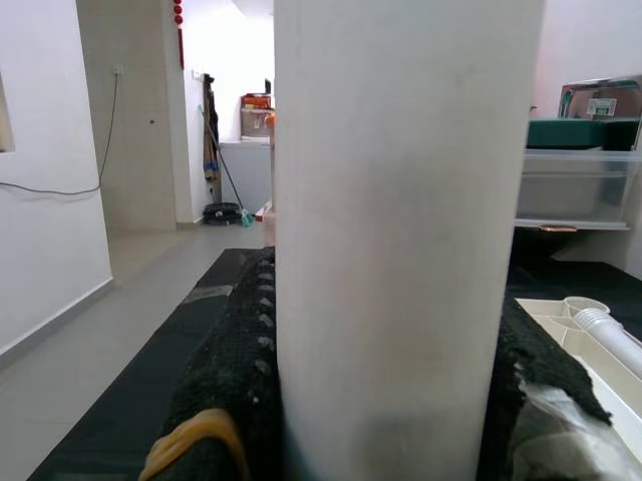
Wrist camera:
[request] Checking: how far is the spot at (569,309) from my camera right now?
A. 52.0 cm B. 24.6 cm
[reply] A
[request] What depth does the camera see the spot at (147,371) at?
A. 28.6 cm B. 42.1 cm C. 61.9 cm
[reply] B
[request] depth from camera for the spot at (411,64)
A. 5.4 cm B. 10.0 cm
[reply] A
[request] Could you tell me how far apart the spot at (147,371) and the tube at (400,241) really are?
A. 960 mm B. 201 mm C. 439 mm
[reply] C
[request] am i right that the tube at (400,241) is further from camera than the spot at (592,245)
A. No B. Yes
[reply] A
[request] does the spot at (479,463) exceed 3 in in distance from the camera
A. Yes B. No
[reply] B
